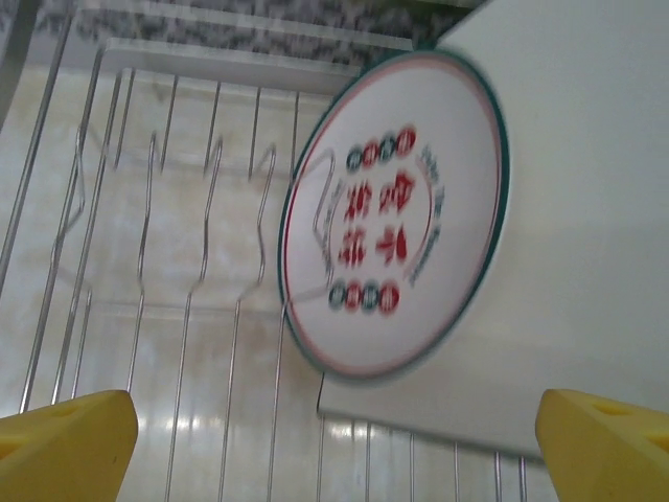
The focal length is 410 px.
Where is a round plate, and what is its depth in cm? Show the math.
Pixel: (392, 214)
Edges: (350, 378), (436, 54)
Span in pixels = √((436 − 350)² + (378 − 54)²) = 335 px
Actual span ≈ 16.6 cm
Depth = focal length × actual span ÷ span in pixels = 410 × 16.6 ÷ 335 = 20.3 cm
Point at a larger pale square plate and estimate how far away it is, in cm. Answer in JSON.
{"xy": [585, 209], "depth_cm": 14.9}
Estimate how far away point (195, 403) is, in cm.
27.6
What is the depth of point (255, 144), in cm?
32.6
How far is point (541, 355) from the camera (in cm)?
15.3
